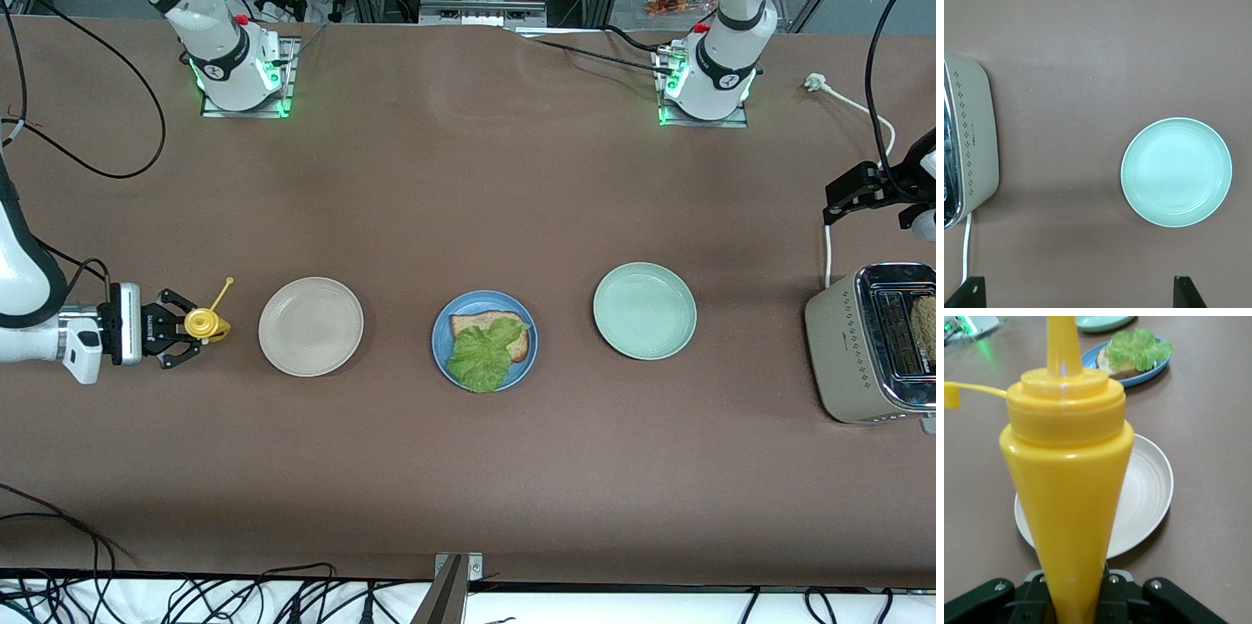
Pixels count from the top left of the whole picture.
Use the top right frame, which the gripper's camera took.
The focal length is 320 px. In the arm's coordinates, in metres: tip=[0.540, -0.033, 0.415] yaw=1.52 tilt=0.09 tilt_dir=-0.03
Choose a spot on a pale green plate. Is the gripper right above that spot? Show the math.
Pale green plate: at (1176, 171)
Going straight down, the gripper lands at: (1094, 155)
Offset right in the image ≈ 0.149 m
Offset up in the image ≈ -0.031 m
Image right, in the arm's axes = (cos(yaw), sin(yaw)) = (cos(1.52), sin(1.52)) = (0.051, 0.999)
Image up, in the arm's axes = (-sin(yaw), cos(yaw)) = (-0.999, 0.051)
Move = offset right × image right + offset up × image up = 0.149 × (0.051, 0.999) + (-0.031) × (-0.999, 0.051) = (0.039, 0.147) m
Goal = tip + move = (0.540, -0.033) + (0.039, 0.147) = (0.579, 0.114) m
Length of the move = √(0.039² + 0.147²) = 0.152 m
Lined up (within 0.02 m)? 0.152 ≥ 0.02, so no
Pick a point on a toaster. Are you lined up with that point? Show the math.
Toaster: at (970, 133)
Going straight down, the gripper lands at: (1094, 155)
Offset right in the image ≈ -0.168 m
Offset up in the image ≈ 0.055 m
Image right, in the arm's axes = (cos(yaw), sin(yaw)) = (cos(1.52), sin(1.52)) = (0.051, 0.999)
Image up, in the arm's axes = (-sin(yaw), cos(yaw)) = (-0.999, 0.051)
Move = offset right × image right + offset up × image up = -0.168 × (0.051, 0.999) + 0.055 × (-0.999, 0.051) = (-0.064, -0.165) m
Goal = tip + move = (0.540, -0.033) + (-0.064, -0.165) = (0.476, -0.198) m
Length of the move = √((-0.064)² + (-0.165)²) = 0.177 m
Lined up (within 0.02 m)? 0.177 ≥ 0.02, so no
